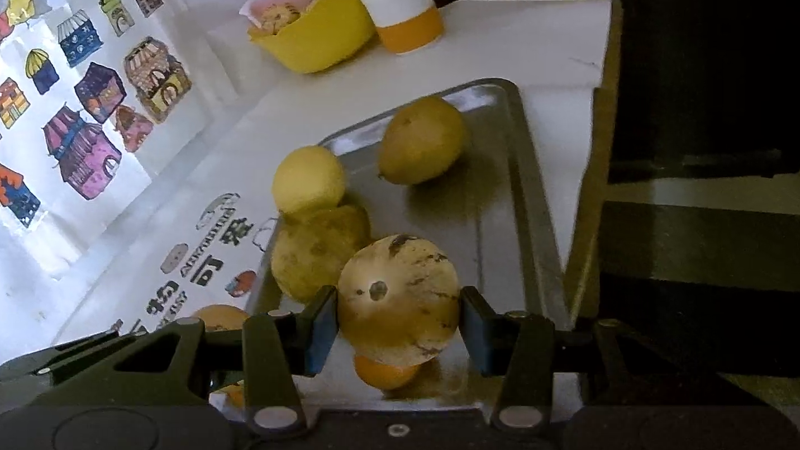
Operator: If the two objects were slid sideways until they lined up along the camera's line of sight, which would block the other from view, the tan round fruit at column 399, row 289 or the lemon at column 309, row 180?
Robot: the tan round fruit
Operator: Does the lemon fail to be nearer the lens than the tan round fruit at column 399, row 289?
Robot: yes
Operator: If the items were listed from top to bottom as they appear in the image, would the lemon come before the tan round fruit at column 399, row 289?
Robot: yes
